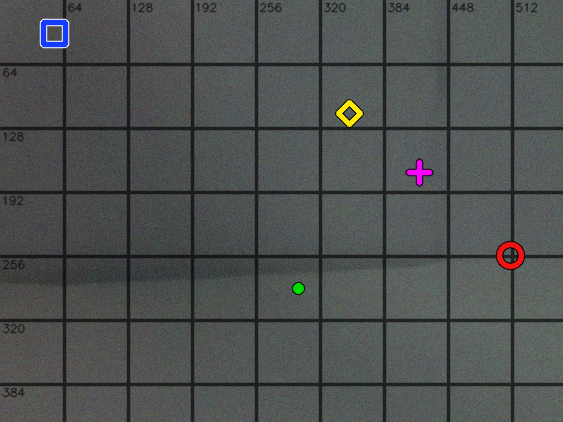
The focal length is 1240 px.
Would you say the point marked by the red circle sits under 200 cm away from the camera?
yes
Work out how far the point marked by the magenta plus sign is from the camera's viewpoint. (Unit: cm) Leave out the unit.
105.8
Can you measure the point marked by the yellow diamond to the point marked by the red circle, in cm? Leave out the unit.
21.4
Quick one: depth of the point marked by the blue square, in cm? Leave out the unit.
92.1
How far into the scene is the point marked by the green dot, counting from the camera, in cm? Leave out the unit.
96.8
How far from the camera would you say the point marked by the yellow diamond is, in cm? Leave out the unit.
102.2
